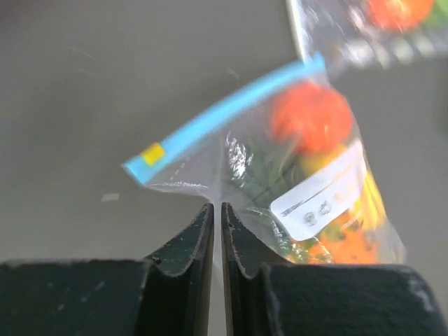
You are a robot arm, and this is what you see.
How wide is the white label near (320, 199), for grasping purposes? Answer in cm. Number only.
4.0
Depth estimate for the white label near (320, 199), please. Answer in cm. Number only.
22.5
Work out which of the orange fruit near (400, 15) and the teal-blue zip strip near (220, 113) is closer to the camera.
teal-blue zip strip
